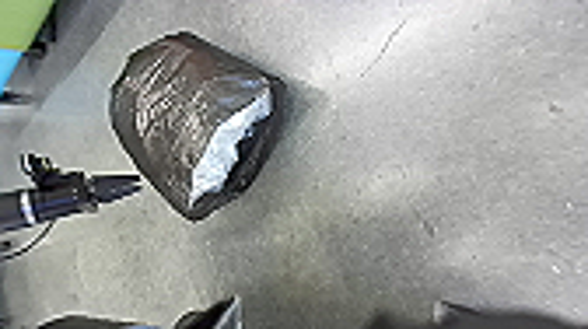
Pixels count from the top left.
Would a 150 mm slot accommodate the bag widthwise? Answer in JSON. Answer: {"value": false}
